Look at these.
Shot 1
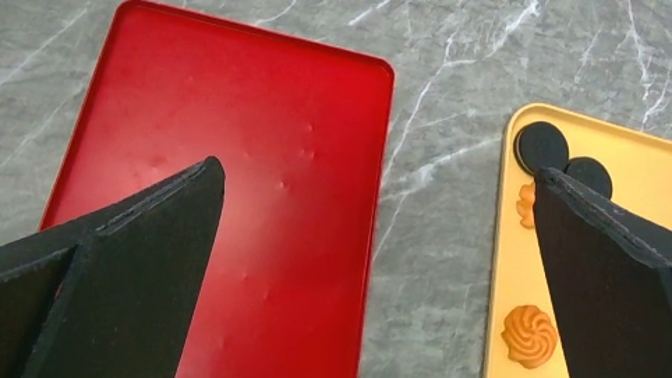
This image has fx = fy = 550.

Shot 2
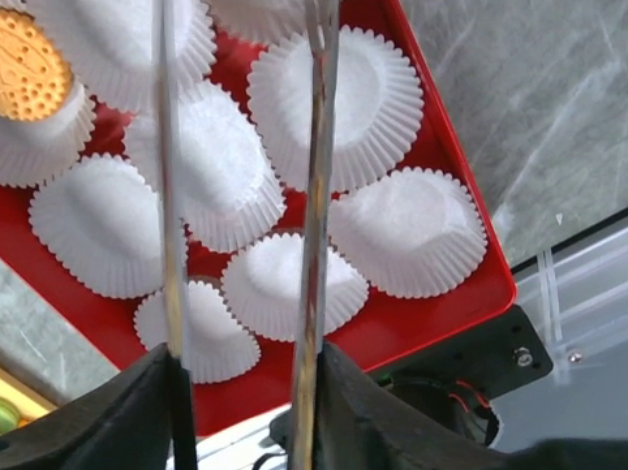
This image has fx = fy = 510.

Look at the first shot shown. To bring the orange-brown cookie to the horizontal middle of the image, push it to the left.
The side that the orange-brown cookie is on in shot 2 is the left.
